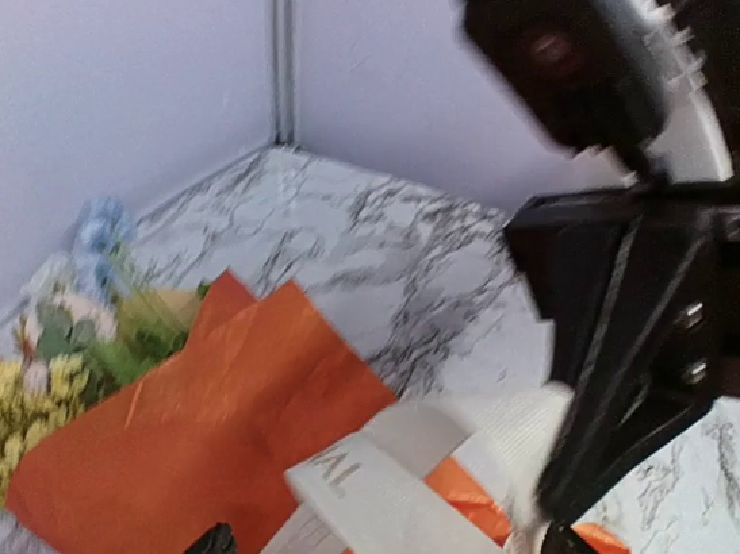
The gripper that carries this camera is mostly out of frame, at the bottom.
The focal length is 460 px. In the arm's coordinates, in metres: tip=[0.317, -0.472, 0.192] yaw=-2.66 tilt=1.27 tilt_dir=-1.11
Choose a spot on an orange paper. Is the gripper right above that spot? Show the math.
Orange paper: pixel (190, 450)
Where the gripper would land: (387, 551)
Offset right in the picture ≈ -0.106 m
Offset up in the picture ≈ 0.094 m
Picture right, in the arm's axes = (cos(yaw), sin(yaw)) = (cos(-2.66), sin(-2.66)) = (-0.886, -0.463)
Picture up, in the arm's axes = (-sin(yaw), cos(yaw)) = (0.463, -0.886)
Move = offset right × picture right + offset up × picture up = -0.106 × (-0.886, -0.463) + 0.094 × (0.463, -0.886) = (0.137, -0.034) m
New position = tip + move = (0.317, -0.472) + (0.137, -0.034) = (0.454, -0.506) m
Distance to move = √(0.137² + (-0.034)²) = 0.141 m
Lined up (within 0.02 m)? 0.141 ≥ 0.02, so no
